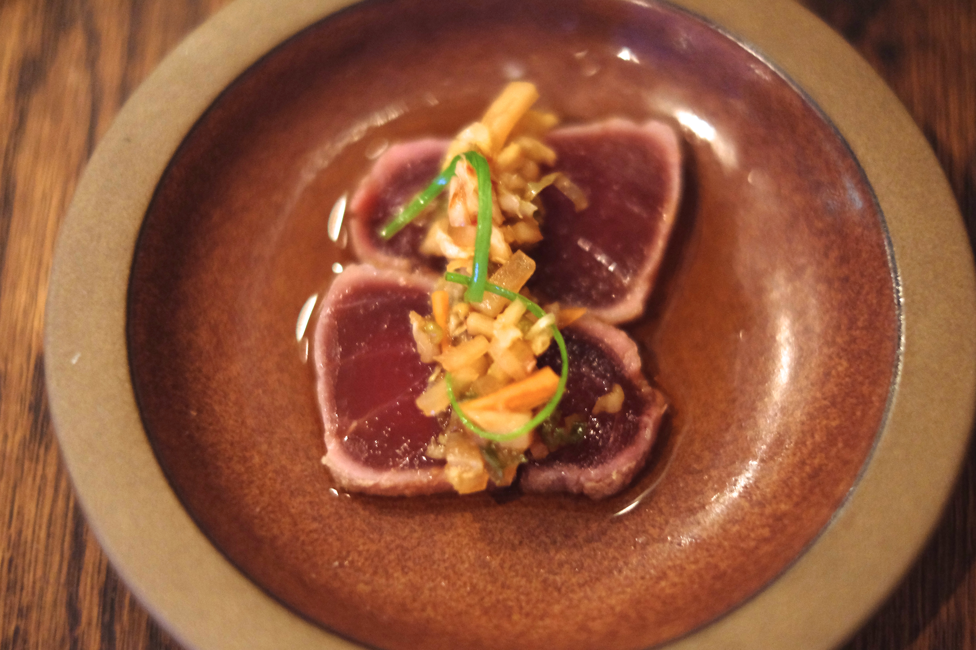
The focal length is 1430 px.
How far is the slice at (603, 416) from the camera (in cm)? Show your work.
Opposite edges: (592, 315), (538, 492)
Physical span ~ 4.6 cm
Span in the image = sqrt((592 - 538)**2 + (492 - 315)**2) = 185 px
Depth = focal length * physical span / span in the image = 1430 * 4.6 / 185 = 35.6 cm
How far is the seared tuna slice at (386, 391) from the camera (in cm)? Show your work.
Opposite edges: (365, 264), (384, 494)
Physical span ~ 5.8 cm
Span in the image = sqrt((384 - 365)**2 + (494 - 264)**2) = 231 px
Depth = focal length * physical span / span in the image = 1430 * 5.8 / 231 = 35.9 cm
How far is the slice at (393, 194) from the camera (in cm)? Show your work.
Opposite edges: (407, 141), (407, 271)
Physical span ~ 3.4 cm
Span in the image = 271 - 141 = 130 px
Depth = focal length * physical span / span in the image = 1430 * 3.4 / 130 = 37.4 cm
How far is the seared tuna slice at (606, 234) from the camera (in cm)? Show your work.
Opposite edges: (614, 118), (614, 324)
Physical span ~ 5.4 cm
Span in the image = 324 - 118 = 206 px
Depth = focal length * physical span / span in the image = 1430 * 5.4 / 206 = 37.5 cm
